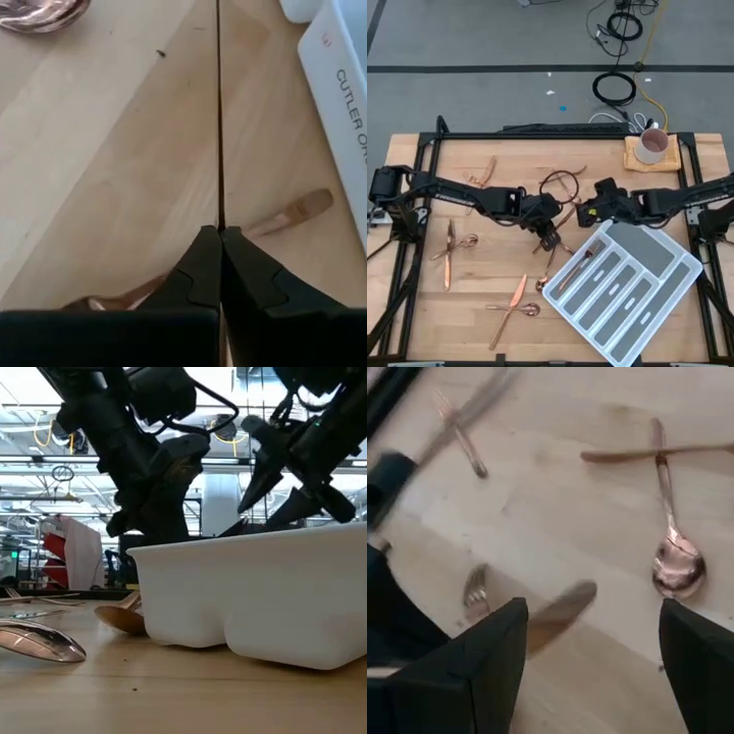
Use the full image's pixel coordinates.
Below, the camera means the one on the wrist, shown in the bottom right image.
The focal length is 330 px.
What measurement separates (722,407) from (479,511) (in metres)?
0.23

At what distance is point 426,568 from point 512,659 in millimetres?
276

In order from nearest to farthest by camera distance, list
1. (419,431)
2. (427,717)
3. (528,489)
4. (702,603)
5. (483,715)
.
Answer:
(427,717), (483,715), (702,603), (528,489), (419,431)

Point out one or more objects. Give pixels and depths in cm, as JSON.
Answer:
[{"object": "spoon", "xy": [675, 567], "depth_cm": 22.4}]

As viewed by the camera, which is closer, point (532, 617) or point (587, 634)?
point (587, 634)

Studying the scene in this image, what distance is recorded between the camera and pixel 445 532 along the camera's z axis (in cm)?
34.4

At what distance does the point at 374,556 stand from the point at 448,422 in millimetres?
306

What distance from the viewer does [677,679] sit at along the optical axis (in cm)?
8.8

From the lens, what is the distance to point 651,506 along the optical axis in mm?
251

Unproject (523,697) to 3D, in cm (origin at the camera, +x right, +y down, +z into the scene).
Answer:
(-1.9, 10.6, 23.8)

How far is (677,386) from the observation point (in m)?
0.28

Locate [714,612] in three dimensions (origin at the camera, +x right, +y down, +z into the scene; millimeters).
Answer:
(103, 39, 203)

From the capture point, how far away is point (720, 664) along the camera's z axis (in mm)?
69

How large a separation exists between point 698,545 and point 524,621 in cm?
17.1

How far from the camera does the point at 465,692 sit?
0.06 metres

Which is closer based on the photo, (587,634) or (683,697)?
(683,697)

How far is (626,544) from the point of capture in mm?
248

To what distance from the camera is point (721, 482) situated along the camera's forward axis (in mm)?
234
